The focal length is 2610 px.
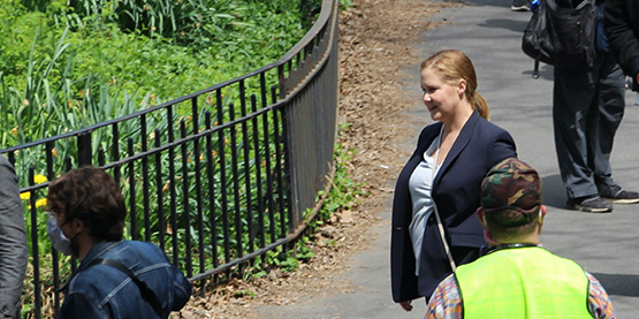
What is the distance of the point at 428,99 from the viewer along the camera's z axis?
917cm

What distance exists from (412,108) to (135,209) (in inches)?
344

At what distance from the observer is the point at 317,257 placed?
16140mm

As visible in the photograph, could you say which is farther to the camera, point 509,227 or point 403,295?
point 403,295

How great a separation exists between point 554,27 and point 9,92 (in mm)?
3564

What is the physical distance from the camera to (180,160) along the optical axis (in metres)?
15.5

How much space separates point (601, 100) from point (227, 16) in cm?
819

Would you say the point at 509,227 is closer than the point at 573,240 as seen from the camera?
Yes

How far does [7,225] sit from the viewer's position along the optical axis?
929 cm

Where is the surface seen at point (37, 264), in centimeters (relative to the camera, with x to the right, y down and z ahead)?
(-142, 53, 1310)

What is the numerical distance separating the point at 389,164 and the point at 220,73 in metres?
2.26

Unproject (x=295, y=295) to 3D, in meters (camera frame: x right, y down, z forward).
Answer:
(-0.14, 0.78, 14.99)

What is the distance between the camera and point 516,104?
21.6 meters

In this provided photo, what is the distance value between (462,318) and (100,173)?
5.61 feet

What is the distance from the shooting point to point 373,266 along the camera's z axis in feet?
51.1

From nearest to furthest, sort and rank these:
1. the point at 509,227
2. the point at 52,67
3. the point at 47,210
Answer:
1. the point at 509,227
2. the point at 47,210
3. the point at 52,67

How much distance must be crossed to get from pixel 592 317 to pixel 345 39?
66.0ft

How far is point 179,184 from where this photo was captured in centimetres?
1539

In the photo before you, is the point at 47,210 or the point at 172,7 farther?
the point at 172,7

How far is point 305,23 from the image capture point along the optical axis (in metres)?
26.2

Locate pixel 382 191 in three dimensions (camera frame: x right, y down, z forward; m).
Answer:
(0.45, 0.23, 18.47)

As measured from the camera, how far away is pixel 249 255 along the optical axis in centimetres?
1524

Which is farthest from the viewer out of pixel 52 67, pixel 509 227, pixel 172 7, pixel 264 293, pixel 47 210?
pixel 172 7
